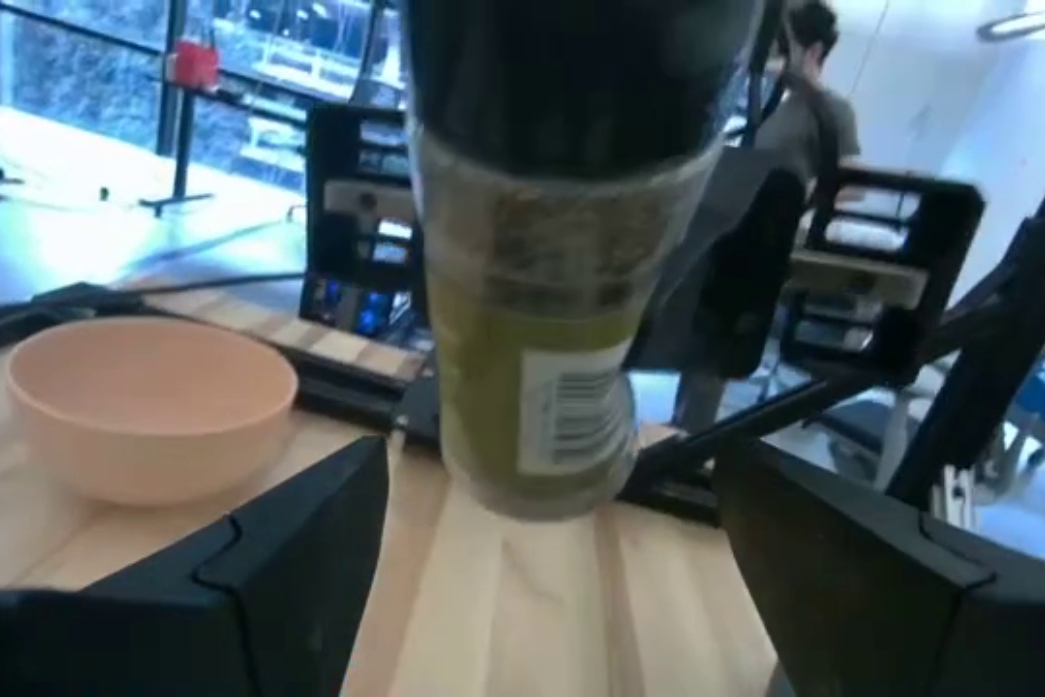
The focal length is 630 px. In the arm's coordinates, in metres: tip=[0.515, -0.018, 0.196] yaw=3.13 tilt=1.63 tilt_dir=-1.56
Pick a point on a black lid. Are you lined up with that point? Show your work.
Black lid: pixel (571, 88)
Going straight down, the gripper lands at: (563, 463)
Offset right in the picture ~ -0.018 m
Offset up in the picture ~ -0.024 m, ignoring height (the point only appears above the landing spot because of the viewpoint)
Picture right, in the arm's axes = (cos(yaw), sin(yaw)) = (cos(3.13), sin(3.13)) = (-1.000, 0.012)
Picture up, in the arm's axes = (-sin(yaw), cos(yaw)) = (-0.012, -1.000)
Move = offset right * picture right + offset up * picture up = -0.018 * (-1.000, 0.012) + (-0.024) * (-0.012, -1.000) = (0.018, 0.024) m
Target = tip + move = (0.515, -0.018) + (0.018, 0.024) = (0.533, 0.006) m
Length of the move = sqrt(0.018**2 + 0.024**2) = 0.030 m
Lined up (within 0.02 m)? 0.030 >= 0.02, so no
